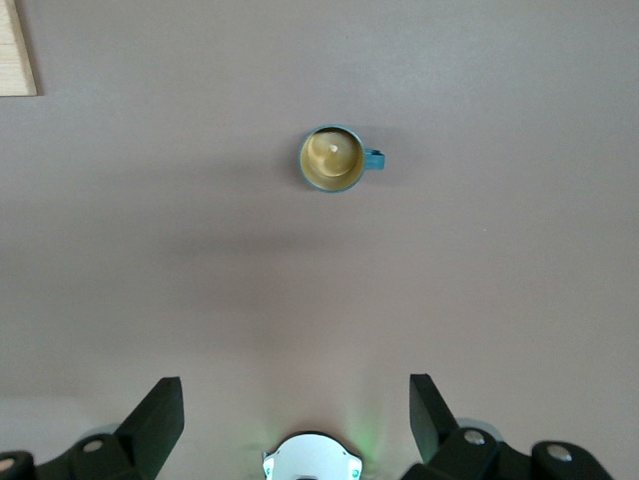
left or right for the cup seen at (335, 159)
Right, that's it.

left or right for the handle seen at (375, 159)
Right, that's it.

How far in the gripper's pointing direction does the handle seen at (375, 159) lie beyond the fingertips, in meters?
Around 0.326 m forward.

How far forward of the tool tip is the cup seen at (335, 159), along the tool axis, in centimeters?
Close to 40.3 cm.

